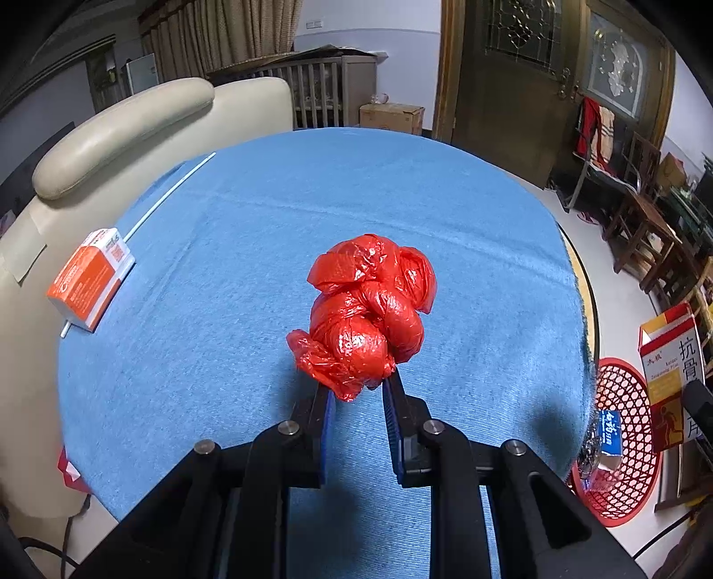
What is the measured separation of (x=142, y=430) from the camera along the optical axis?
164 millimetres

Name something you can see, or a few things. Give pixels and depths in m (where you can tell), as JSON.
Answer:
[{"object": "thin white stick", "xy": [169, 193], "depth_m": 0.408}, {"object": "blue tablecloth", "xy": [250, 250], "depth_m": 0.305}, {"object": "crumpled red plastic bag", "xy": [368, 312], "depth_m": 0.103}, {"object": "cream sofa", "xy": [112, 129]}]

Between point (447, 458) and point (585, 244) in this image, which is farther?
point (585, 244)

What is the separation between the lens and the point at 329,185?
40.0cm

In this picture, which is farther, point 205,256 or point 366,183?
point 366,183

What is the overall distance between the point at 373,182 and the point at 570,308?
0.34 metres

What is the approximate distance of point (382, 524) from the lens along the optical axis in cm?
13.9

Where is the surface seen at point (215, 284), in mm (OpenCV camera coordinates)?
(-154, -22, 271)

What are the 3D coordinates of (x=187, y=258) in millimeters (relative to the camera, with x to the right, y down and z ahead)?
(-215, -59, 299)

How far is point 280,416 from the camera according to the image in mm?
188

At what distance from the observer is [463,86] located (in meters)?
1.64

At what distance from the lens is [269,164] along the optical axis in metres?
0.46

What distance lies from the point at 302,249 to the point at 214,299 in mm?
114

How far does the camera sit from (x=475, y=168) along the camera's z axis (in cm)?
46.9

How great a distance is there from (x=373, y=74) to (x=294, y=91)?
0.71 meters

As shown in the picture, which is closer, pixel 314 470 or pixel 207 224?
pixel 314 470

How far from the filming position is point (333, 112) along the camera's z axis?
1.62 m

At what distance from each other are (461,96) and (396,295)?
2566 millimetres
